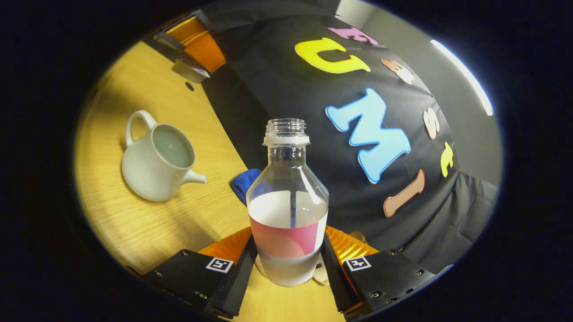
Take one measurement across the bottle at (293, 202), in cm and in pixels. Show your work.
True span ≈ 5.7 cm
Edge pixels: (246, 202), (328, 202)
Apparent span = 328 - 246 = 82 px
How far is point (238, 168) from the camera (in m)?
0.404
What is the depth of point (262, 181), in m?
0.095
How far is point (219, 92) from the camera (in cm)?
44.9
